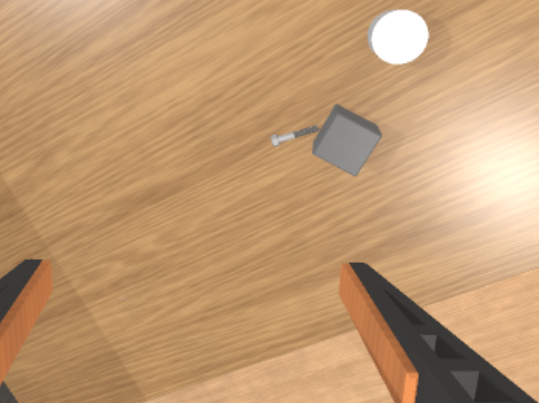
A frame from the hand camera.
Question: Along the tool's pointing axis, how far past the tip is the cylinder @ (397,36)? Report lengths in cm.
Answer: 26.0 cm.

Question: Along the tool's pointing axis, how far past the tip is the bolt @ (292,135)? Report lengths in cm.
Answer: 30.7 cm.

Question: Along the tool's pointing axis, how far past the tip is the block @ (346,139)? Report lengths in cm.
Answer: 26.7 cm.

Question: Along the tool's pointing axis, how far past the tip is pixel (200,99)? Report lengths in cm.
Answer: 33.3 cm.

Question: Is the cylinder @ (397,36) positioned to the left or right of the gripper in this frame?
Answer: Right.

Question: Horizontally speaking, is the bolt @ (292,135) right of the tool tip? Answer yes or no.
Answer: Yes.

